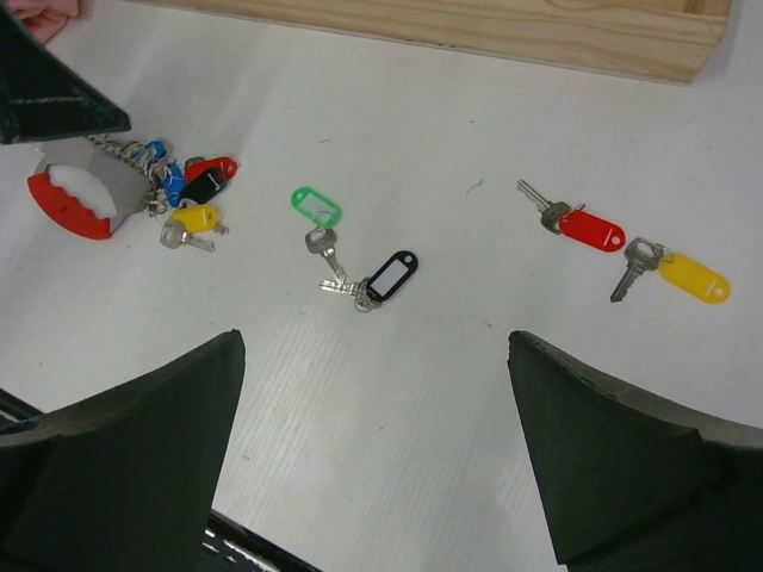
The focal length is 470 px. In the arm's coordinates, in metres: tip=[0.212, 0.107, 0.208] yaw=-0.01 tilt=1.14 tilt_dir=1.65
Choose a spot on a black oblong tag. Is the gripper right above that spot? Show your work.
Black oblong tag: pixel (398, 268)
Where the gripper would land: (427, 376)
Error right in the image ≈ -0.020 m
Error up in the image ≈ 0.082 m
Image right, in the arm's axes = (cos(yaw), sin(yaw)) = (cos(-0.01), sin(-0.01)) = (1.000, -0.010)
Image up, in the arm's axes = (-sin(yaw), cos(yaw)) = (0.010, 1.000)
Move = error right × image right + error up × image up = -0.020 × (1.000, -0.010) + 0.082 × (0.010, 1.000) = (-0.019, 0.082) m
Goal = tip + move = (0.212, 0.107) + (-0.019, 0.082) = (0.193, 0.189) m
Length of the move = √((-0.019)² + 0.082²) = 0.084 m
Lined up (within 0.02 m)? 0.084 ≥ 0.02, so no
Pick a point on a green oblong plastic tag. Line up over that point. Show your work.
Green oblong plastic tag: pixel (308, 201)
Where the gripper would land: (427, 376)
Error right in the image ≈ -0.096 m
Error up in the image ≈ 0.144 m
Image right, in the arm's axes = (cos(yaw), sin(yaw)) = (cos(-0.01), sin(-0.01)) = (1.000, -0.010)
Image up, in the arm's axes = (-sin(yaw), cos(yaw)) = (0.010, 1.000)
Move = error right × image right + error up × image up = -0.096 × (1.000, -0.010) + 0.144 × (0.010, 1.000) = (-0.095, 0.145) m
Goal = tip + move = (0.212, 0.107) + (-0.095, 0.145) = (0.117, 0.252) m
Length of the move = √((-0.095)² + 0.145²) = 0.173 m
Lined up already (within 0.02 m)? 0.173 ≥ 0.02, so no
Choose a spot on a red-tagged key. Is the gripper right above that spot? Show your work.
Red-tagged key: pixel (578, 225)
Where the gripper would land: (427, 376)
Error right in the image ≈ 0.115 m
Error up in the image ≈ 0.109 m
Image right, in the arm's axes = (cos(yaw), sin(yaw)) = (cos(-0.01), sin(-0.01)) = (1.000, -0.010)
Image up, in the arm's axes = (-sin(yaw), cos(yaw)) = (0.010, 1.000)
Move = error right × image right + error up × image up = 0.115 × (1.000, -0.010) + 0.109 × (0.010, 1.000) = (0.116, 0.108) m
Goal = tip + move = (0.212, 0.107) + (0.116, 0.108) = (0.328, 0.215) m
Length of the move = √(0.116² + 0.108²) = 0.158 m
Lined up (within 0.02 m)? 0.158 ≥ 0.02, so no
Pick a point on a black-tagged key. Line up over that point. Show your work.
Black-tagged key: pixel (210, 184)
Where the gripper would land: (427, 376)
Error right in the image ≈ -0.184 m
Error up in the image ≈ 0.165 m
Image right, in the arm's axes = (cos(yaw), sin(yaw)) = (cos(-0.01), sin(-0.01)) = (1.000, -0.010)
Image up, in the arm's axes = (-sin(yaw), cos(yaw)) = (0.010, 1.000)
Move = error right × image right + error up × image up = -0.184 × (1.000, -0.010) + 0.165 × (0.010, 1.000) = (-0.182, 0.167) m
Goal = tip + move = (0.212, 0.107) + (-0.182, 0.167) = (0.030, 0.274) m
Length of the move = √((-0.182)² + 0.167²) = 0.247 m
Lined up already (within 0.02 m)? 0.247 ≥ 0.02, so no
